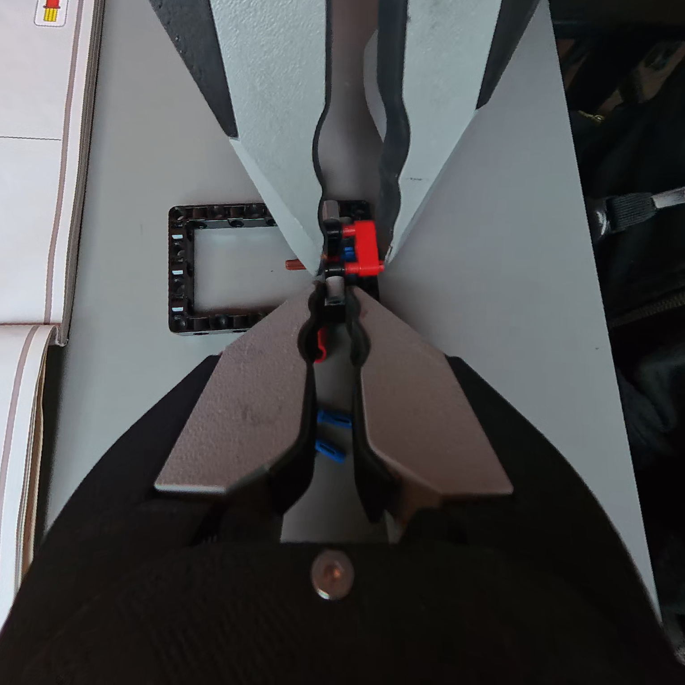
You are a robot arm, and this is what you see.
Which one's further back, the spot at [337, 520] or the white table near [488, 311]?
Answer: the white table near [488, 311]
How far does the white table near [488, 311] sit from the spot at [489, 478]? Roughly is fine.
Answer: 12 cm
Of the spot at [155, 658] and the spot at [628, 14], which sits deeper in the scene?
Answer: the spot at [628, 14]
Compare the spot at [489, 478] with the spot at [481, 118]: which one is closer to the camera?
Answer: the spot at [489, 478]
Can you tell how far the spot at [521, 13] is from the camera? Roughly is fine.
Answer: 8 cm
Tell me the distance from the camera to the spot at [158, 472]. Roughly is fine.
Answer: 7 cm
